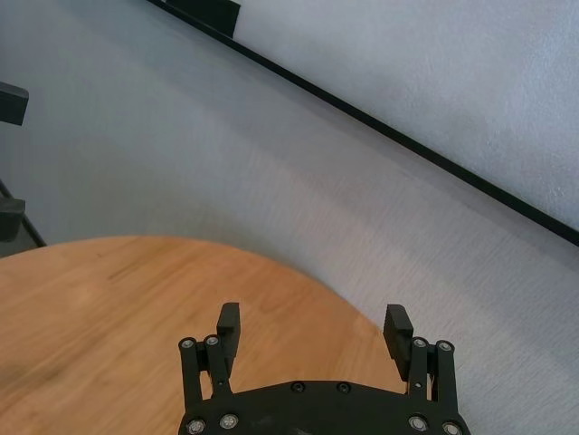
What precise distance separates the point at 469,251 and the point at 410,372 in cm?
32.5

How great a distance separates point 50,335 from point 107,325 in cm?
4.9

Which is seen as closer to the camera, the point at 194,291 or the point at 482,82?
the point at 482,82

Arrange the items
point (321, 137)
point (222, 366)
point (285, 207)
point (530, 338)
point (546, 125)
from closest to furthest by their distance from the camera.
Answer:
point (222, 366)
point (546, 125)
point (530, 338)
point (321, 137)
point (285, 207)

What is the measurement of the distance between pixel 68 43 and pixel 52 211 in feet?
1.951

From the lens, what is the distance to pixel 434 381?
0.411ft

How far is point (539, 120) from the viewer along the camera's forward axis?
1.068 feet

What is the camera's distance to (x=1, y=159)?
1.475 metres

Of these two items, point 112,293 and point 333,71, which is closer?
point 112,293

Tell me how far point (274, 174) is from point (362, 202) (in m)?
0.156

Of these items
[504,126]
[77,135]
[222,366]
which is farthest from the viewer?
[77,135]

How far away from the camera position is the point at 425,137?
1.287 ft

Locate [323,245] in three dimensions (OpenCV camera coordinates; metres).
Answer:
(0.051, 0.038, 0.535)

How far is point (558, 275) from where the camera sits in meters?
0.358

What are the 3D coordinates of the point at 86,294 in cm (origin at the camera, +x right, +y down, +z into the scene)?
(-21.8, 8.1, 38.1)

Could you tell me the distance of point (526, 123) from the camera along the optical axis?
333 millimetres

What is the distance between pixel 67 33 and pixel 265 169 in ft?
2.377

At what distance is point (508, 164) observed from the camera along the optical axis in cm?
34.8

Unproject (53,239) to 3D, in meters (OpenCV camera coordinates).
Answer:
(-0.852, 0.073, 1.278)

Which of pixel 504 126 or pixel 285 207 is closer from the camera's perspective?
pixel 504 126

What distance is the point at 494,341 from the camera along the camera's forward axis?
1.346 ft

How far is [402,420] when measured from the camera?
102 millimetres

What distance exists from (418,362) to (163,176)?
2.365 ft
